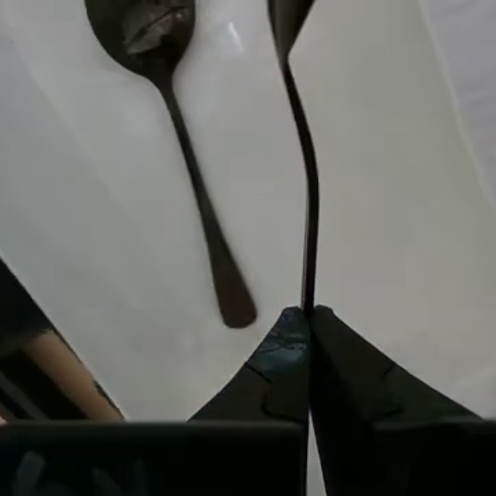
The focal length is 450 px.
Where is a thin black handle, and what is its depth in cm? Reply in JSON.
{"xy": [239, 310], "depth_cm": 21.7}
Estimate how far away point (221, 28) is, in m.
0.170
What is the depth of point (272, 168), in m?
0.192
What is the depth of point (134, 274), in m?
0.208
